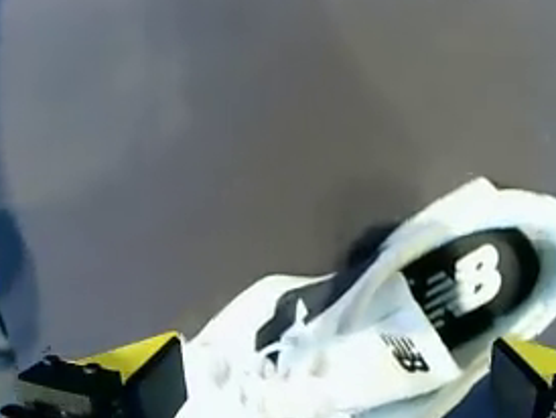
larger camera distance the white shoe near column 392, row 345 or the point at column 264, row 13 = the point at column 264, row 13
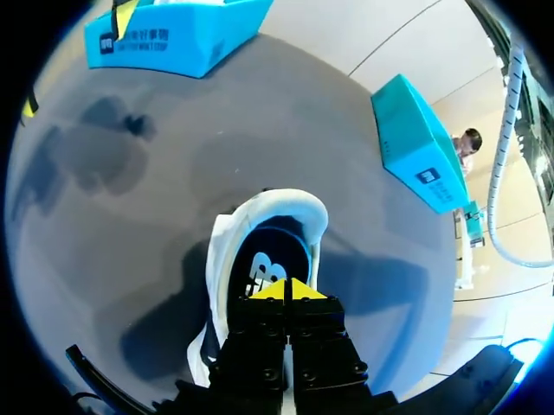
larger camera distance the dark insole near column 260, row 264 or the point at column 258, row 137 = the point at column 258, row 137
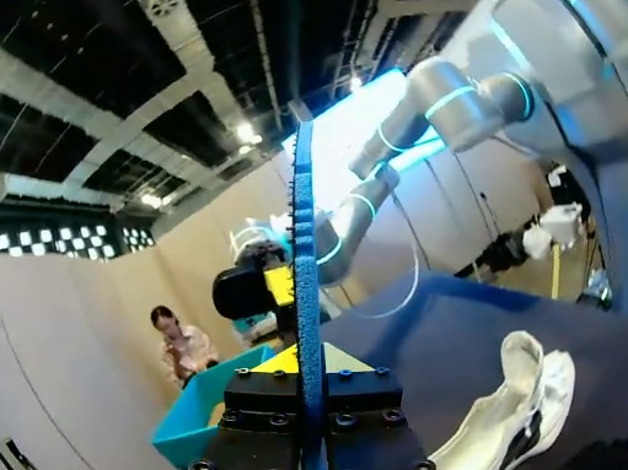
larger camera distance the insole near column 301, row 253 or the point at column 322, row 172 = the point at column 322, row 172
